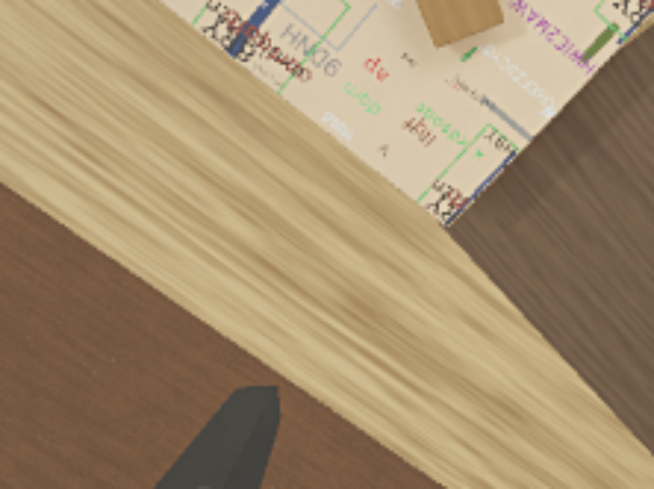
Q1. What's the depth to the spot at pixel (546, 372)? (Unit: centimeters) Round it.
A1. ~43 cm

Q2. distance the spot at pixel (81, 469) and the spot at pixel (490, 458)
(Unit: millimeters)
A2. ~1233 mm

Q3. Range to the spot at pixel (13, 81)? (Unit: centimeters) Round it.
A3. ~41 cm

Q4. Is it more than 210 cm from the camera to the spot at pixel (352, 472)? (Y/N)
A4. N

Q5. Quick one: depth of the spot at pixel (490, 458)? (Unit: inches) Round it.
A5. ~18 in

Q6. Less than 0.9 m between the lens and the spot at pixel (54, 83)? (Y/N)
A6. Y

